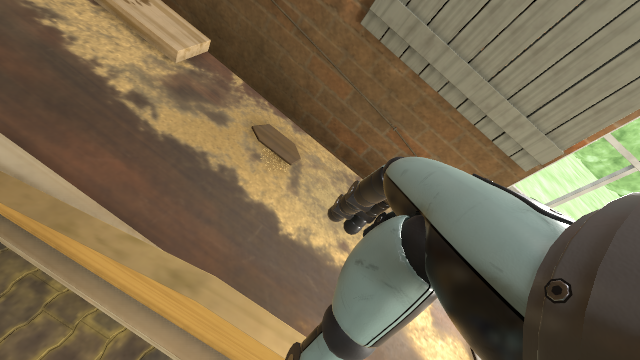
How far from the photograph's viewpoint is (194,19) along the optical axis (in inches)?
51.22

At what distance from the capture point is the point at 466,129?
113.8 cm

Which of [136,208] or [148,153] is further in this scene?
[148,153]

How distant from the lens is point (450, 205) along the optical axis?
0.08 metres

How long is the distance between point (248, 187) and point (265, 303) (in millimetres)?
187

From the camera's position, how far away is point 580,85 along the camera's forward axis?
909 mm

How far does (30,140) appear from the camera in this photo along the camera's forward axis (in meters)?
0.34

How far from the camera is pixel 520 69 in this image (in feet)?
3.09

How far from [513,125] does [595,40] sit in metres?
0.32

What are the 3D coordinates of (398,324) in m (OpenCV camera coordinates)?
(0.025, 0.047, 0.090)

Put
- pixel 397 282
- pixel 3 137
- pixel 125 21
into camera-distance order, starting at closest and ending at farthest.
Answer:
1. pixel 397 282
2. pixel 3 137
3. pixel 125 21

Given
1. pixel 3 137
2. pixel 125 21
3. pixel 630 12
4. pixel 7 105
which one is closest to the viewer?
pixel 3 137

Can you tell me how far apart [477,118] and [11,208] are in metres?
1.25

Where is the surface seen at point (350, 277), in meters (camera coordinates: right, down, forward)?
(0.010, 0.033, 0.094)

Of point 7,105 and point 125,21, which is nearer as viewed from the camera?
point 7,105

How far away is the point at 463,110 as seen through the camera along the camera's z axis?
1.08 meters

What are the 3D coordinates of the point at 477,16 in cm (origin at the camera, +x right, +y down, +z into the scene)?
(51.7, -53.6, 90.4)

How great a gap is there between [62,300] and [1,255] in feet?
0.73

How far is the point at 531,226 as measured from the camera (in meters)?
0.06

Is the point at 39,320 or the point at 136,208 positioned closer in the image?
the point at 136,208

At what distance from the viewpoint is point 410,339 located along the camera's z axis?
473mm

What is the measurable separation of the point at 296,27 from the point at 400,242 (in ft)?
4.13

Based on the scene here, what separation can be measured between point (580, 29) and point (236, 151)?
107.6cm
